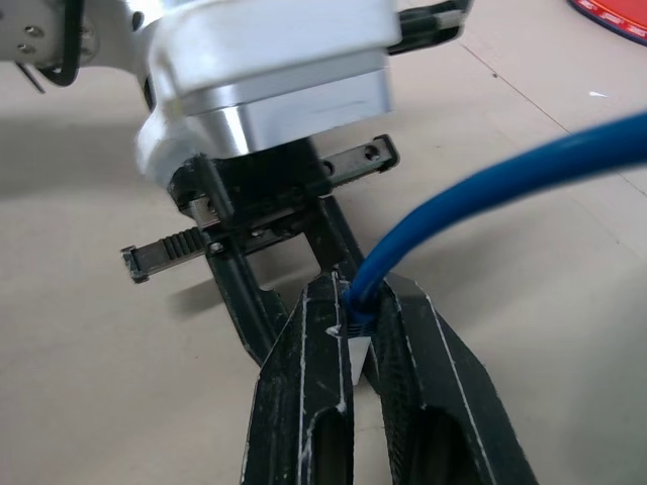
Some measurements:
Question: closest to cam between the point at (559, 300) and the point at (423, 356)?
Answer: It looks like the point at (423, 356) is nearer.

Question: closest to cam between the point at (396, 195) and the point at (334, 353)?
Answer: It looks like the point at (334, 353) is nearer.

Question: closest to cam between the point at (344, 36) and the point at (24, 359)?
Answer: It looks like the point at (344, 36) is nearer.

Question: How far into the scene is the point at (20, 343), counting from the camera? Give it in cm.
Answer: Around 14.8 centimeters.

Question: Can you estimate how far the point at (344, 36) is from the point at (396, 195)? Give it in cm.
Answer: roughly 12.4 centimeters

